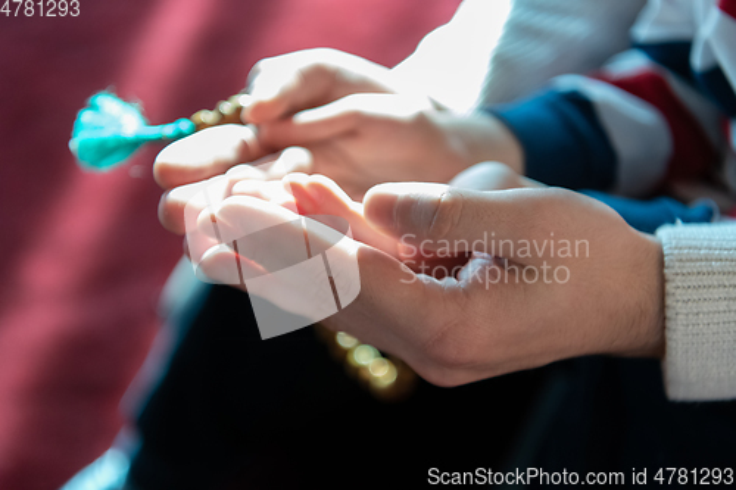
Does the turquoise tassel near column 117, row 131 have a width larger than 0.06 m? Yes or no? No.
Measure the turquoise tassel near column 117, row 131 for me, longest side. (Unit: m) 0.050 m.
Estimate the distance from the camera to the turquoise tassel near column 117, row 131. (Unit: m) 0.298 m.
